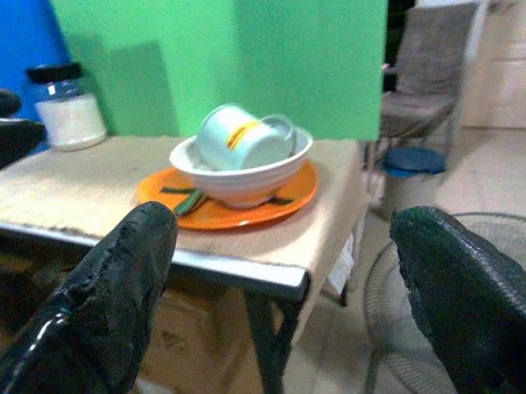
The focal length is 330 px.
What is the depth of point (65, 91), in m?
0.64
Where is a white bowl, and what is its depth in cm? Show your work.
Pixel: (247, 188)
Edge pixels: (185, 175), (301, 165)
Apparent size = √((301 - 185)² + (175 - 165)²) = 116 px
Actual size ≈ 12.1 cm
Distance from the camera = focal length × actual size / apparent size = 330 × 12.1 / 116 = 34.4 cm
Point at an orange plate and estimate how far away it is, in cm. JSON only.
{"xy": [212, 215], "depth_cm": 37.2}
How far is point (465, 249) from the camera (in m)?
0.07
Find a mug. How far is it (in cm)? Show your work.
Pixel: (234, 139)
Edge pixels: (196, 137), (295, 137)
Apparent size = 295 - 196 = 99 px
Actual size ≈ 11.5 cm
Distance from the camera = focal length × actual size / apparent size = 330 × 11.5 / 99 = 38.3 cm
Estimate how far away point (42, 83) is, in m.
0.61
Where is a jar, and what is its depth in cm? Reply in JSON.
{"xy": [68, 111], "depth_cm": 64.3}
